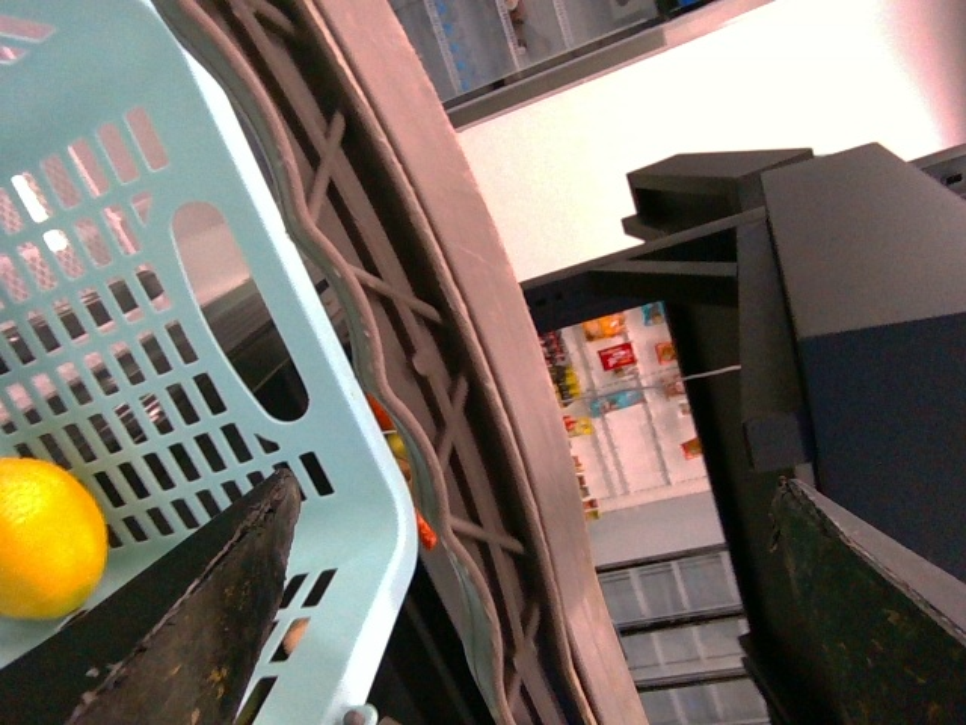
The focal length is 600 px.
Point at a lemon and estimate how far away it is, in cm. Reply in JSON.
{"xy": [47, 536], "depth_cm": 26.2}
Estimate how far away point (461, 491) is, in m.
0.08
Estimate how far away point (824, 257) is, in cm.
34.2
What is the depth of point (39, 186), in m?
0.26
